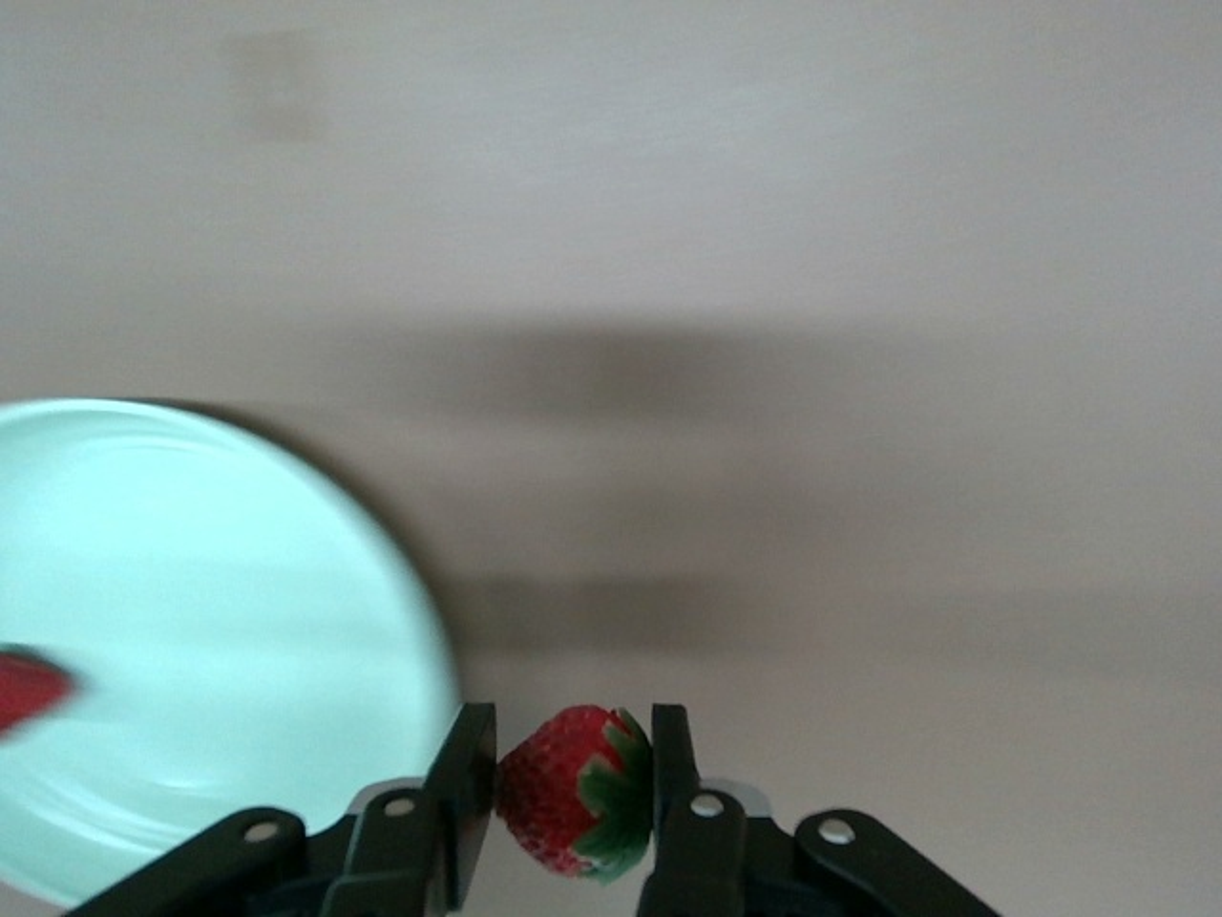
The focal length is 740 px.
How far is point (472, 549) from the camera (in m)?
0.26
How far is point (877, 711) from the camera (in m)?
0.27
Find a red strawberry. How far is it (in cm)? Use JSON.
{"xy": [575, 788], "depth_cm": 13.6}
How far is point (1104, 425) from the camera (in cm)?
23.9
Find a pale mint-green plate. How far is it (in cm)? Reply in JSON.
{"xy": [249, 635], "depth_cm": 26.2}
